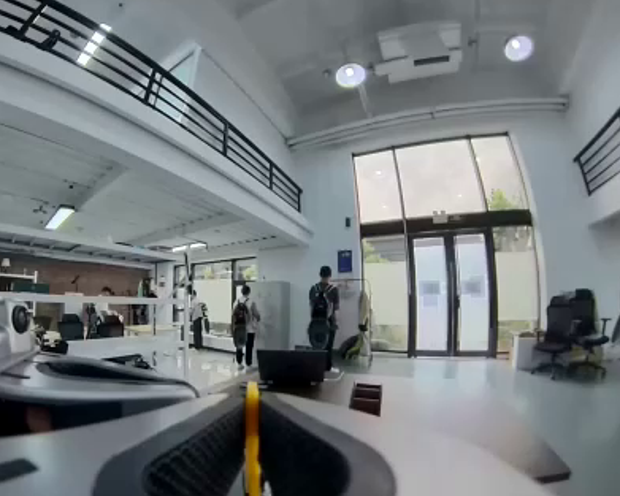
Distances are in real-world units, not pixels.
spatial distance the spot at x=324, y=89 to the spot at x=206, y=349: 685 cm
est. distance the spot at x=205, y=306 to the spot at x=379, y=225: 474 cm
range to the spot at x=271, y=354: 97 cm
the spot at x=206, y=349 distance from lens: 531 cm
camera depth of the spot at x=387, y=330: 487 cm
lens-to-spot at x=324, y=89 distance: 509 cm
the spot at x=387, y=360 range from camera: 449 cm
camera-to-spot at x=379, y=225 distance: 521 cm
